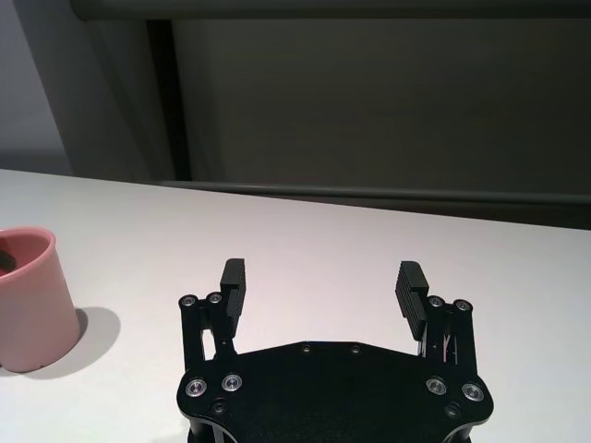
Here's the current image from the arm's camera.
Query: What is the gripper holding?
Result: Nothing
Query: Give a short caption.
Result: Open gripper over a white table
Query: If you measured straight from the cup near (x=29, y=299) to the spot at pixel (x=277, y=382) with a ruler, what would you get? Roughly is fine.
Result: They're about 204 millimetres apart.
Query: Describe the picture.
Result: An open black robot gripper is over a white surface, with a pink cup at the left edge and a dark grey panel behind.
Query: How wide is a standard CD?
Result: About 12 cm
